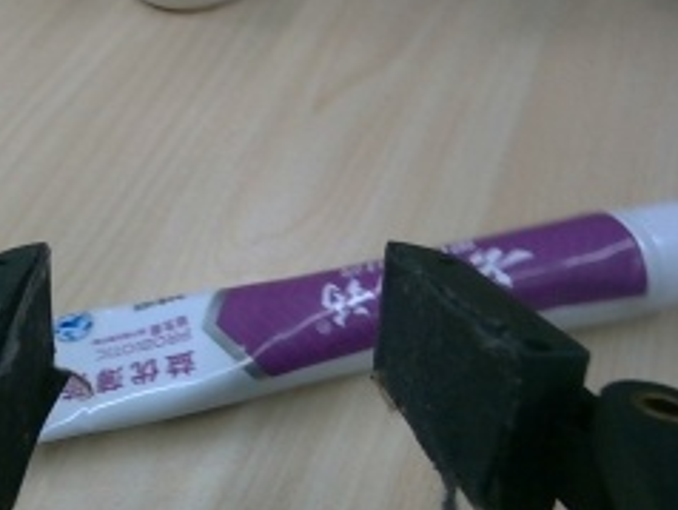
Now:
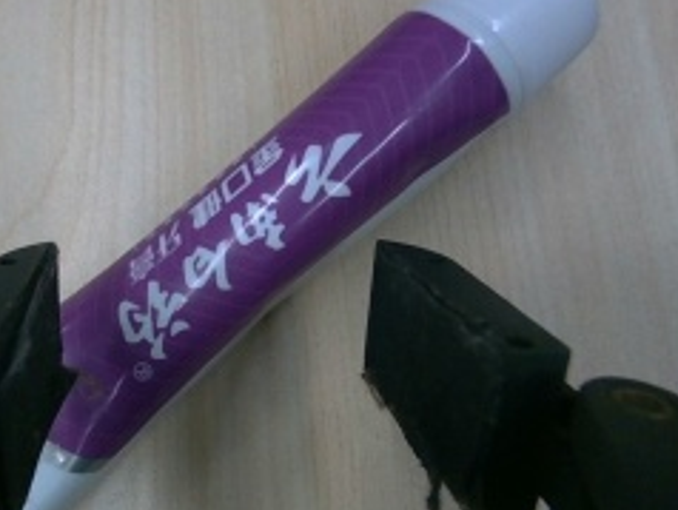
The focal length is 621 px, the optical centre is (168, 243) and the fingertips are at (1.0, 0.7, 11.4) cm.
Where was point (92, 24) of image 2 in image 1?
[366, 158]
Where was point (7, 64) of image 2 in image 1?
[295, 158]
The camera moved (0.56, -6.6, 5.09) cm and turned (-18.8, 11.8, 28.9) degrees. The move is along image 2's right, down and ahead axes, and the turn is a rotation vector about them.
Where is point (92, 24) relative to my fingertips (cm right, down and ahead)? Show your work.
Match in image 1: (366, 158)
Lens distortion: small
Corrected for the turn = (366, 158) rotated by (18.8, -11.8, -28.9) degrees = (128, -117)
Disparity in y = -117 - 24 = -141 px
Pixels from centre = -117 - 243 = -360 px
Depth = (focal length * move down - pixels from centre * move ahead) / disparity = (621 * (-6.6) - (-360) * 5.09) / (-141) = (-4098.6 - (-1832.4)) / (-141) = -2266.2 / (-141) = 16.1 cm
Right of the camera = (x - centre x) * depth / focal length = (92 - 168) * 16.1 / 621 = -2.0 cm
Down from the camera = (y - centre y) * depth / focal length = (24 - 243) * 16.1 / 621 = -5.7 cm
From the fingertips = (right, down, depth) - fingertips = (-2.0, -5.7, 16.1) - (1.0, 0.7, 11.4) = (-3.0, -6.4, 4.7) cm
If I closed now, would that point be between the fingertips? no
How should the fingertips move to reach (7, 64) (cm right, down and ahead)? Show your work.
Match in image 1: (295, 158)
Lens distortion: small
Corrected for the turn = (295, 158) rotated by (18.8, -11.8, -28.9) degrees = (60, -82)
Disparity in y = -82 - 64 = -146 px
Pixels from centre = -82 - 243 = -325 px
Depth = (focal length * move down - pixels from centre * move ahead) / disparity = (621 * (-6.6) - (-325) * 5.09) / (-146) = (-4098.6 - (-1654.25)) / (-146) = -2444.35 / (-146) = 16.7 cm
Right of the camera = (x - centre x) * depth / focal length = (7 - 168) * 16.7 / 621 = -4.3 cm
Down from the camera = (y - centre y) * depth / focal length = (64 - 243) * 16.7 / 621 = -4.8 cm
From the fingertips = (right, down, depth) - fingertips = (-4.3, -4.8, 16.7) - (1.0, 0.7, 11.4) = (-5.3, -5.5, 5.3) cm
If I closed now, would that point be between the fingertips? no
